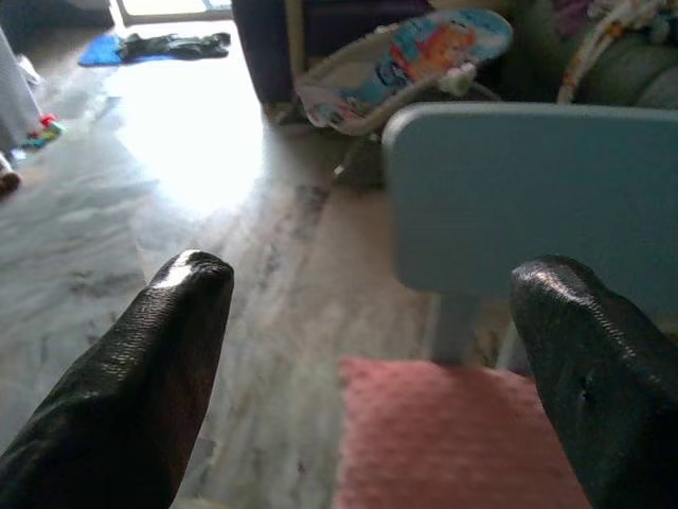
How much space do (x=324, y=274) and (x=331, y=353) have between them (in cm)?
20.8

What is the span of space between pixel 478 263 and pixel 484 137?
11.7 cm

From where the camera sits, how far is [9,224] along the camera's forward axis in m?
1.130

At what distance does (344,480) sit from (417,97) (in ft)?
3.321

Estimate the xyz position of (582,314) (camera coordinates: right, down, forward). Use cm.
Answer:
(4.2, 1.0, 7.6)

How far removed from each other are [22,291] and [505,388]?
104.3 cm

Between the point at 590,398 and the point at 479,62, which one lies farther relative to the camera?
the point at 479,62

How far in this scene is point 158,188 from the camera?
1233mm

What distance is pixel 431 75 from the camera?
45.40 inches

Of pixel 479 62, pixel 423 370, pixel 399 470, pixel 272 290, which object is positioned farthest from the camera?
pixel 479 62

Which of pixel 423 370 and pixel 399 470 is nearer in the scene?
pixel 399 470

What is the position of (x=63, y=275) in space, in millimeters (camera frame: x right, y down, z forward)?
(-659, 47, 1010)

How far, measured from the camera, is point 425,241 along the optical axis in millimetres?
388

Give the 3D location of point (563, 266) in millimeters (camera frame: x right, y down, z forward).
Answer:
(47, 3, 94)

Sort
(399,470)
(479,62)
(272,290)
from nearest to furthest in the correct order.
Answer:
(399,470) < (272,290) < (479,62)

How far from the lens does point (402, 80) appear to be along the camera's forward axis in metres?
1.279

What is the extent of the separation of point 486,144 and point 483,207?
0.053m

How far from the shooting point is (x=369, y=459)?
0.404 meters

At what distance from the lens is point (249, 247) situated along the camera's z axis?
107.4 centimetres

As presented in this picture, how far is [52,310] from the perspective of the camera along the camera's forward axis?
0.944 m

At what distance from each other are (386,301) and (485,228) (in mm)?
609

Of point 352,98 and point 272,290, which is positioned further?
point 352,98

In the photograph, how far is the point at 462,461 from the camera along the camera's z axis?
39.1 cm
